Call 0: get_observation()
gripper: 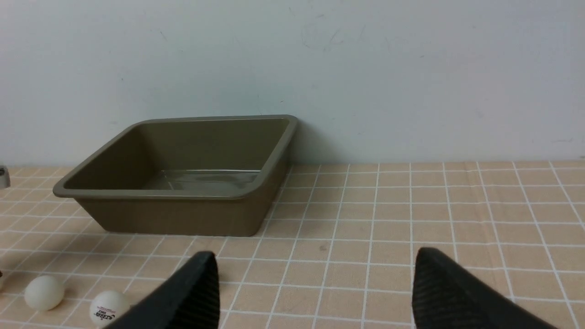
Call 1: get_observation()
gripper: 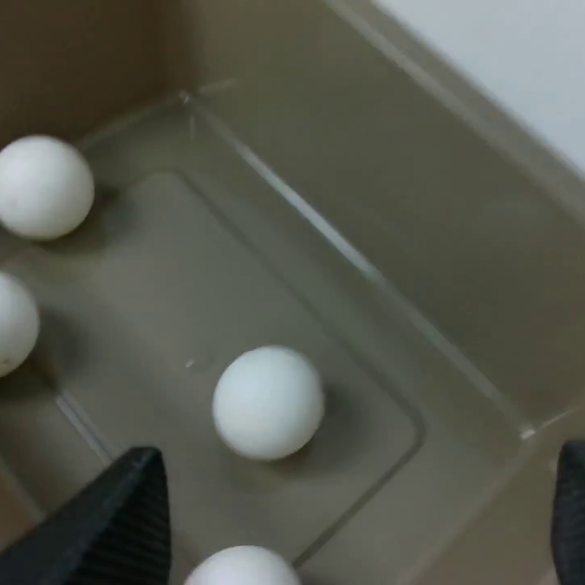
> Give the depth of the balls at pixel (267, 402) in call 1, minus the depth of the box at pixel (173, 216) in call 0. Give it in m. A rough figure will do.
-0.29
